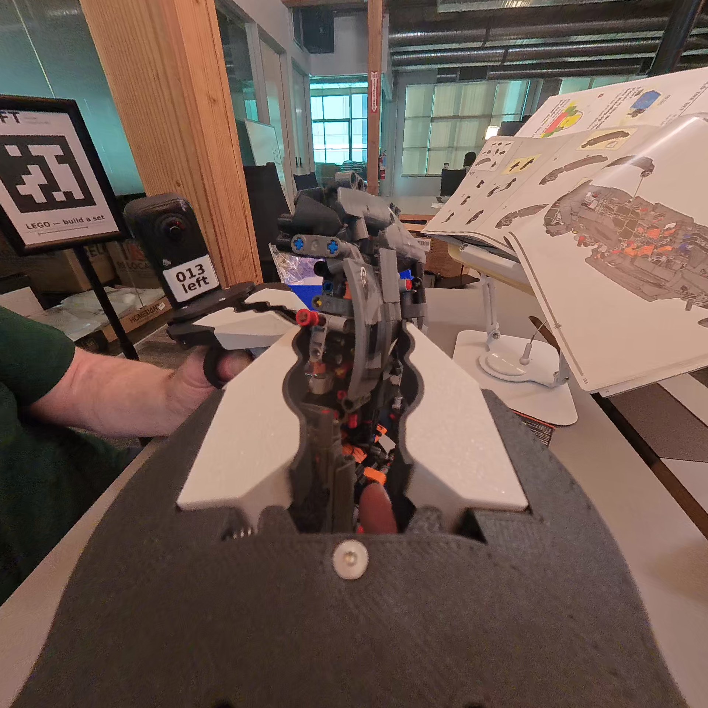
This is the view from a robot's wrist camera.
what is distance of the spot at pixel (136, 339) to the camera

84.7in.

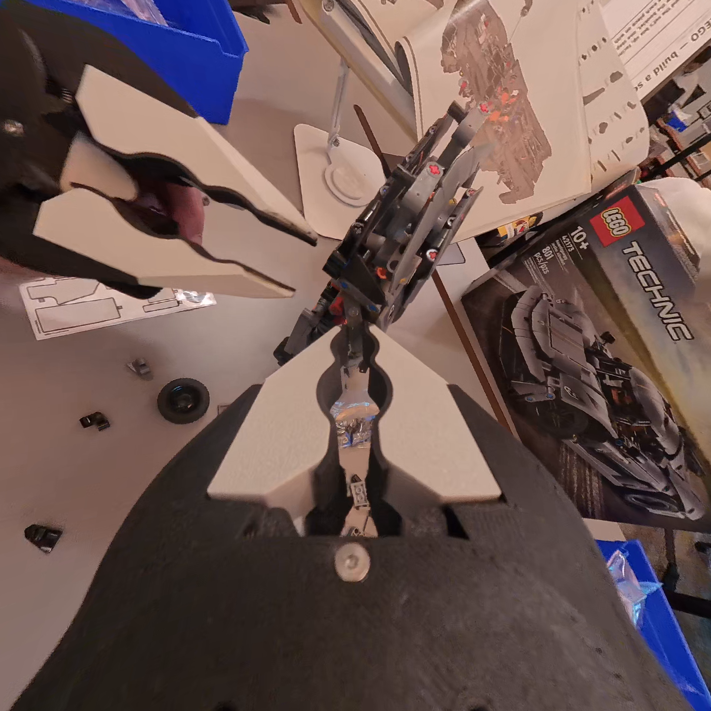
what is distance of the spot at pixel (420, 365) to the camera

4.1in.

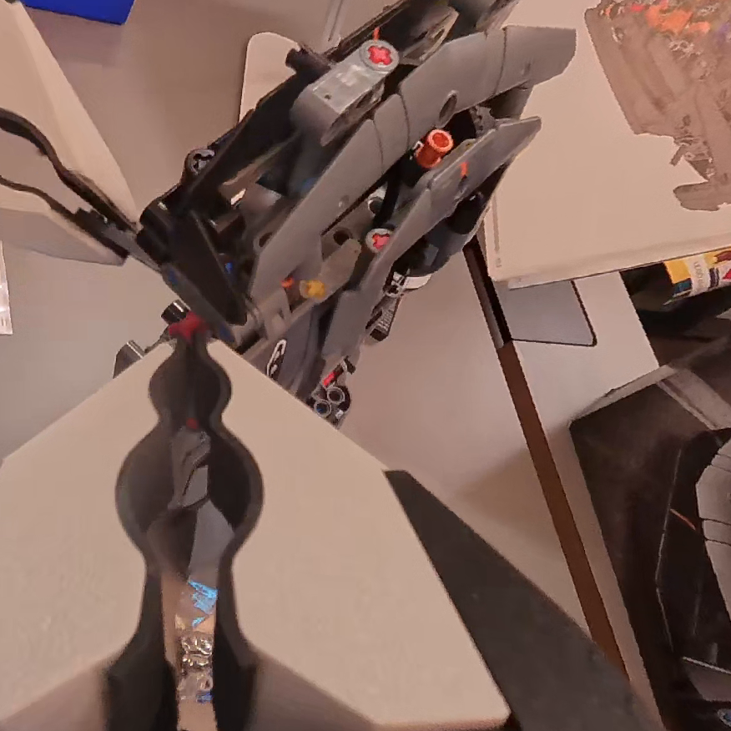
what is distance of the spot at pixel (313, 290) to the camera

6.5in.

